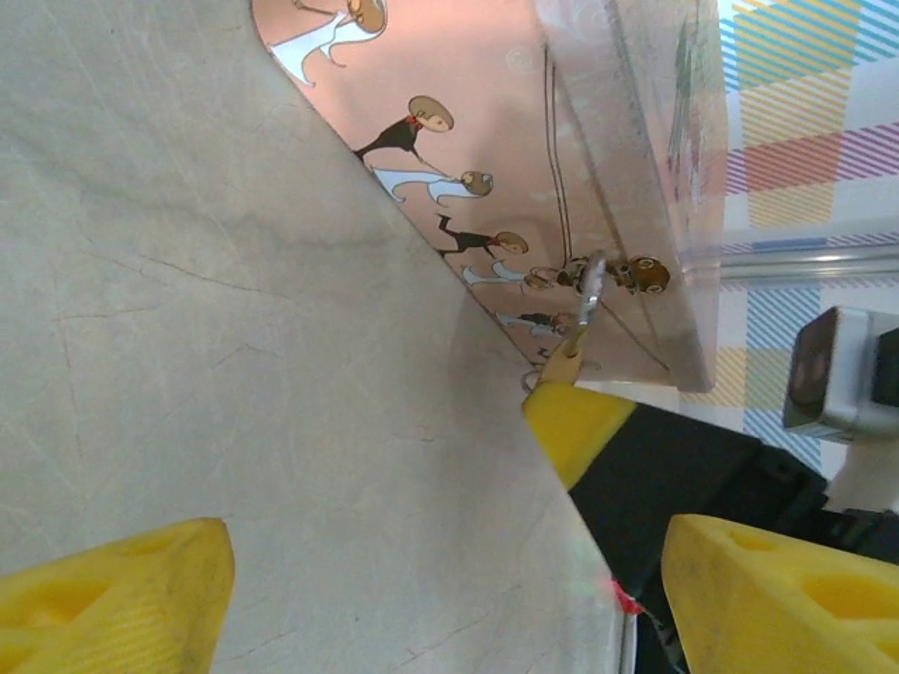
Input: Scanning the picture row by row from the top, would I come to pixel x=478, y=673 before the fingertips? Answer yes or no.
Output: No.
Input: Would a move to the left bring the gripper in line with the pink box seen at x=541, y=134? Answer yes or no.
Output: No
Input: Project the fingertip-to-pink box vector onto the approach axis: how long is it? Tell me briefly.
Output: 83 mm from the fingertips.
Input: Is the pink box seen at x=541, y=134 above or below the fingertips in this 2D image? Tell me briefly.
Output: The pink box seen at x=541, y=134 appears above the fingertips in the 2D image.
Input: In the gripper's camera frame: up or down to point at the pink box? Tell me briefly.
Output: Up, in the camera frame.
